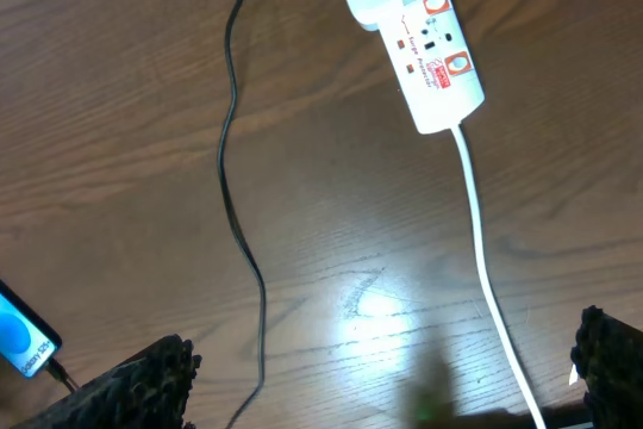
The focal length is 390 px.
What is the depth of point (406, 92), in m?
0.340
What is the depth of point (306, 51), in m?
0.370
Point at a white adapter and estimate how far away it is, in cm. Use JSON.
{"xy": [414, 23], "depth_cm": 32.7}
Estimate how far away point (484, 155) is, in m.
0.366
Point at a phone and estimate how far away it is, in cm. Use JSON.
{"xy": [26, 340], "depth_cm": 47.4}
